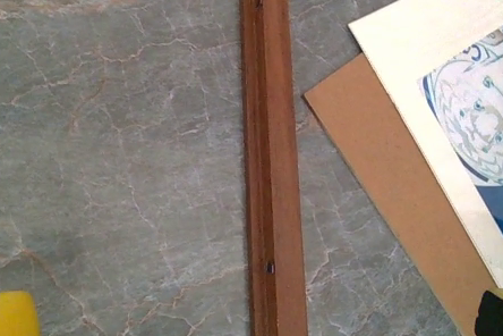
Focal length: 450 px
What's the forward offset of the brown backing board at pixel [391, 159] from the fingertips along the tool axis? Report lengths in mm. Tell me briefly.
160 millimetres along the approach axis.

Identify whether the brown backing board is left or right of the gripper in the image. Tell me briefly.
Right for the brown backing board.

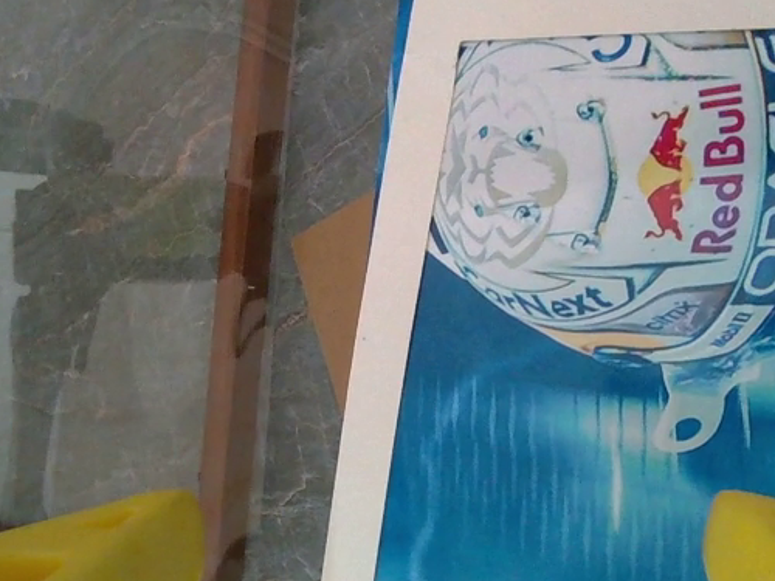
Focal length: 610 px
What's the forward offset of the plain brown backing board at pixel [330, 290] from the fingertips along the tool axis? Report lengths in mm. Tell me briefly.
156 millimetres along the approach axis.

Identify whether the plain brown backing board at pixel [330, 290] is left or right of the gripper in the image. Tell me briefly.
Left for the plain brown backing board at pixel [330, 290].

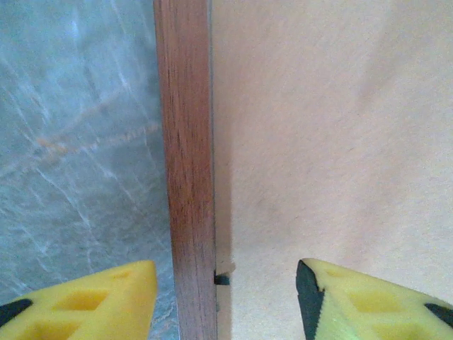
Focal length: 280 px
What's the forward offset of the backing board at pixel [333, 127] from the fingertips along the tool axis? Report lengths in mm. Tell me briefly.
36 millimetres along the approach axis.

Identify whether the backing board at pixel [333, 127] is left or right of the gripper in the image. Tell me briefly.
Right for the backing board at pixel [333, 127].

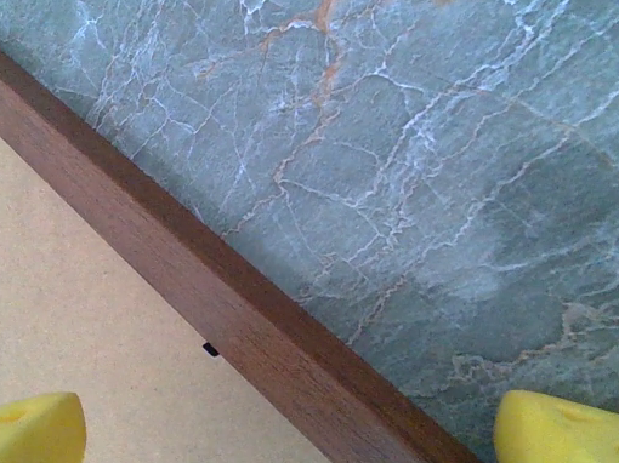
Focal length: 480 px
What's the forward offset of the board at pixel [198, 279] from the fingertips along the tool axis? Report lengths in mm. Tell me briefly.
26 millimetres along the approach axis.

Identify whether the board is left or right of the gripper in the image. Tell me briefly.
Left for the board.

